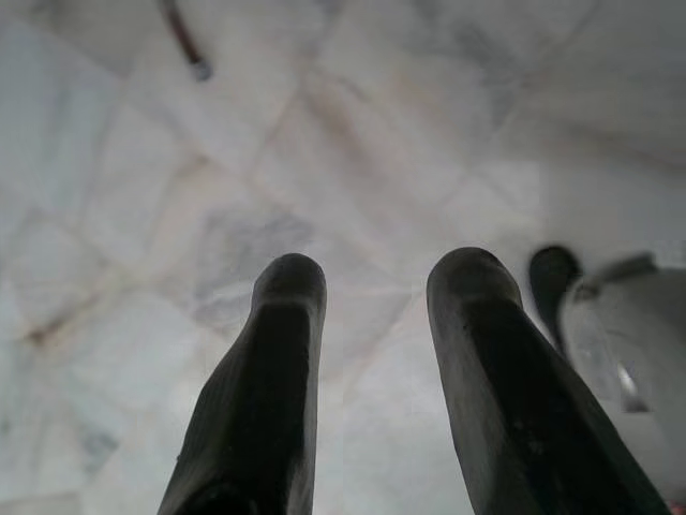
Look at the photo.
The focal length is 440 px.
Input: distance from camera to the point at column 518, row 102? No need to be exact. Tell me briefly.
Output: About 56 cm from the camera.
Input: Guess how far the point at column 531, row 226 is from the lens. No need to be exact. Answer in a sentence.
Output: The camera is 57 cm from the point at column 531, row 226.
Input: Estimate the camera's range to the point at column 457, row 217. No need to be exact. Answer in a sentence.
Output: The point at column 457, row 217 sits about 59 cm away.
Input: Which is the more distant of the point at column 394, row 488 and the point at column 143, row 442? Answer in a sentence.
Output: I think the point at column 143, row 442.
Input: Depth estimate for the point at column 384, row 259, please. No need to be exact. Tell me briefly.
Output: Somewhere near 62 cm.
Input: Can you tell if the point at column 346, row 266 is more than 40 cm away from the camera? Answer yes or no.
Output: Yes
Input: Any idea how far the point at column 394, row 488 is from the point at column 384, row 259? No need to be exact. Answer in a sentence.
Output: I get 34 cm.
